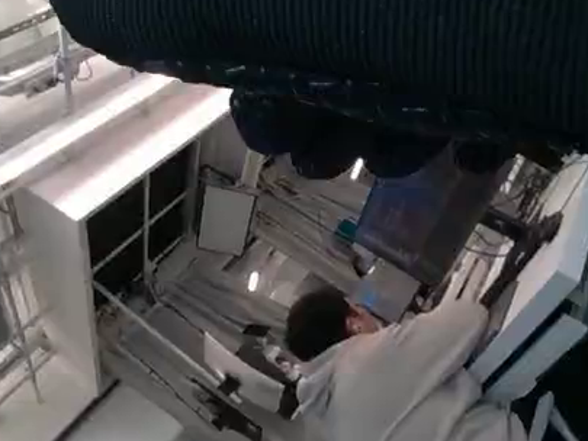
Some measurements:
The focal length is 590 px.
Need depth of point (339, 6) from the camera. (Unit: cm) 7.0cm
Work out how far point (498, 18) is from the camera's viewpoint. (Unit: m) 0.062m
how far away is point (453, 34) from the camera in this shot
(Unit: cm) 6.5cm
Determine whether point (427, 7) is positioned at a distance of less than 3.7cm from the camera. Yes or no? No
